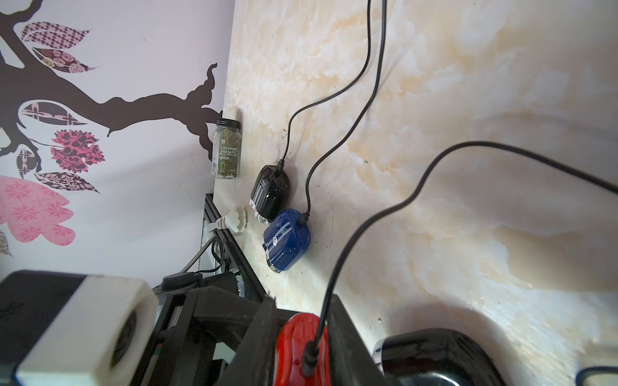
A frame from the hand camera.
the spot at <453, 362> z distance from camera: 118 mm
distance the spot at <315, 65> to the spot at <453, 362>: 266 mm
the spot at <315, 65> farther than the spot at <489, 145> by: 125 mm
camera depth of the spot at <222, 160>: 410 mm
farther object (the spot at <546, 285> | the spot at <317, 135>): the spot at <317, 135>
distance between the spot at <489, 145> and the spot at <397, 349>: 132 mm
the spot at <397, 349> depth: 143 mm
